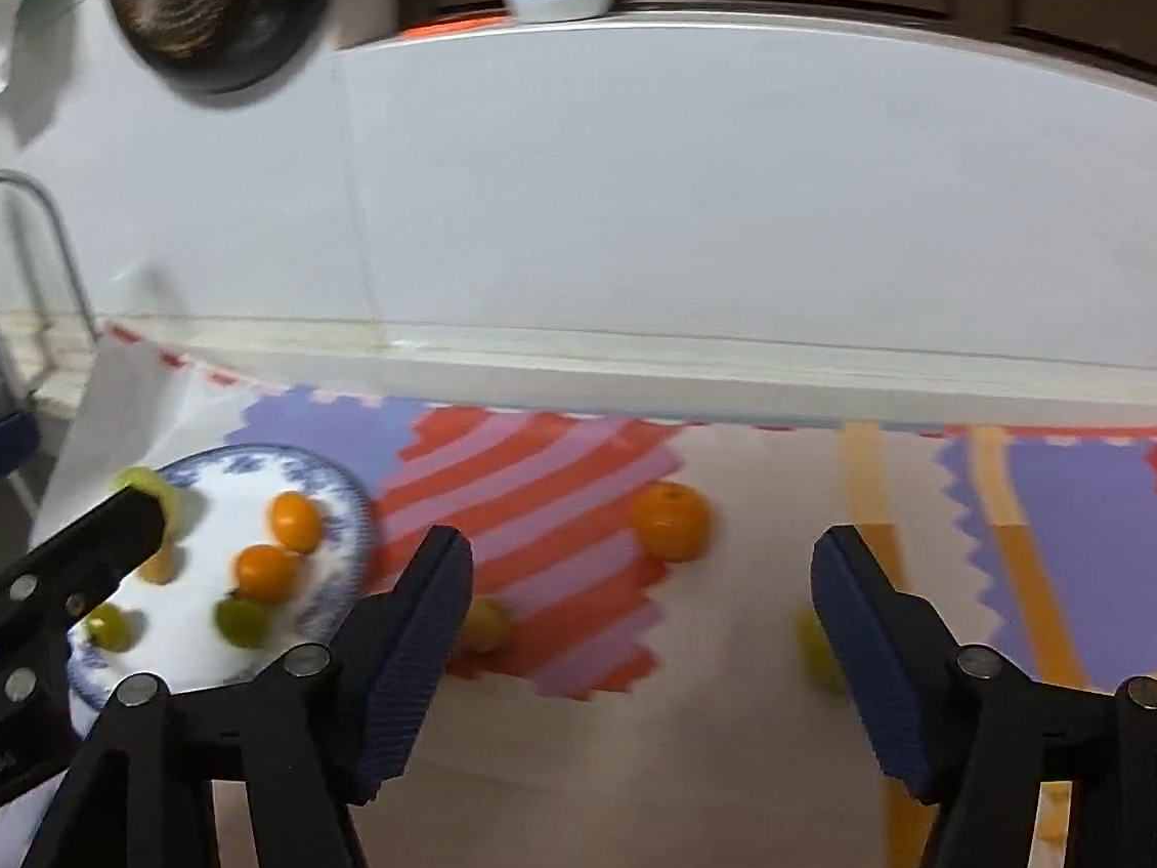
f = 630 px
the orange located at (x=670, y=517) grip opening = 39 mm
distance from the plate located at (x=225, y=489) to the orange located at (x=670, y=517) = 285 mm
